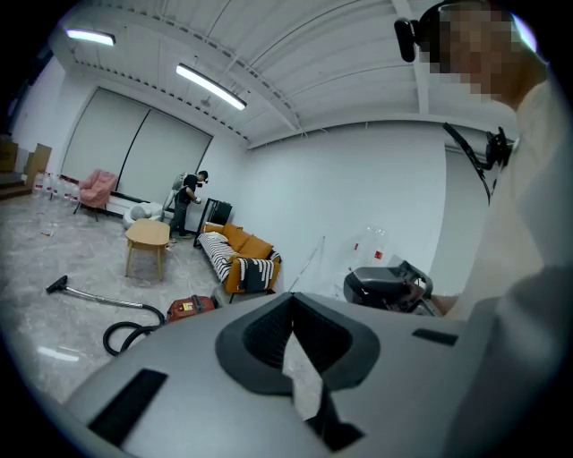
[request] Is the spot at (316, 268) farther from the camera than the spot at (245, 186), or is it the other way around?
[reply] the spot at (245, 186)
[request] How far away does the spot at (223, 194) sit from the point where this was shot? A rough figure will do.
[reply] 11ft
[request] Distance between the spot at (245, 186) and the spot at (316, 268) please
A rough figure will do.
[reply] 8ft
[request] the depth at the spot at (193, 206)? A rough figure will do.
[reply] 10ft
